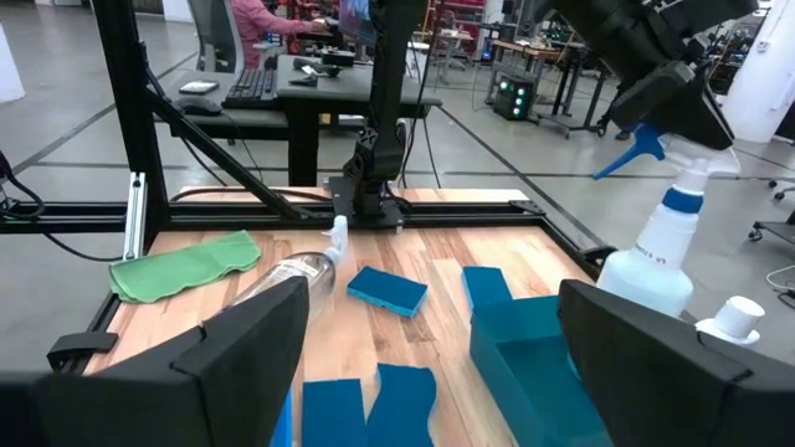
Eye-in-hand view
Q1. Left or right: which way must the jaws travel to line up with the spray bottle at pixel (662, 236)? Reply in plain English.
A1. Relative to the end effector, the spray bottle at pixel (662, 236) falls on the right.

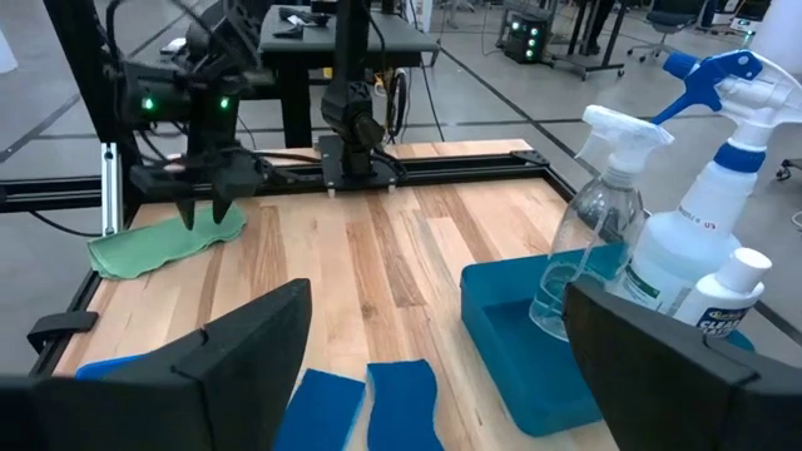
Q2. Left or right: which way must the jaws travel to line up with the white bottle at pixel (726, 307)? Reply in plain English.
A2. Relative to the end effector, the white bottle at pixel (726, 307) falls on the right.

